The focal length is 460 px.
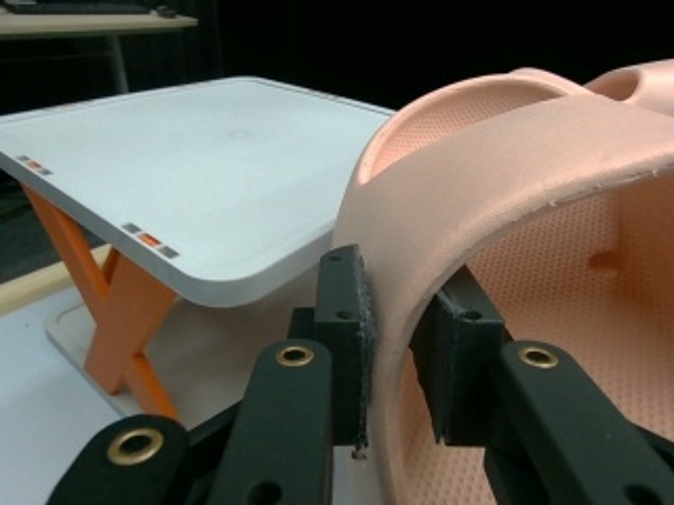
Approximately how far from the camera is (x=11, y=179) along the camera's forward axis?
2.065 m

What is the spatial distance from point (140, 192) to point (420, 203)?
0.174 m

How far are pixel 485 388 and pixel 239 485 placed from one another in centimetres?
4.3

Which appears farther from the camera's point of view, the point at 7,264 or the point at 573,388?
the point at 7,264

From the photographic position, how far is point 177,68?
2.383m

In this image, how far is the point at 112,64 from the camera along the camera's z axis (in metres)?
1.868

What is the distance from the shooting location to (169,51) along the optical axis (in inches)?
90.98

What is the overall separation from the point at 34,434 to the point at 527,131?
34.7 cm

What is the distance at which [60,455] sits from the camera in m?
0.290

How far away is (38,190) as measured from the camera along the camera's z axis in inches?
9.40

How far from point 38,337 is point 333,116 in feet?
0.973

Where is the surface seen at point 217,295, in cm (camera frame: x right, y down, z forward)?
(-4.3, 1.6, 16.8)

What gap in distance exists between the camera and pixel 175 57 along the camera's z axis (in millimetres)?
2350

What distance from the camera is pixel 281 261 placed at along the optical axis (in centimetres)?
17.9

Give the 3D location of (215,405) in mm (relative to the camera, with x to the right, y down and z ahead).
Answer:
(-83, 105, 317)

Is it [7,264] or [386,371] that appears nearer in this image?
[386,371]

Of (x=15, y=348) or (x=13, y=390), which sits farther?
(x=15, y=348)

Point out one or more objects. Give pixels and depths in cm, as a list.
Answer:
- white square platform (186, 179): 24.0 cm
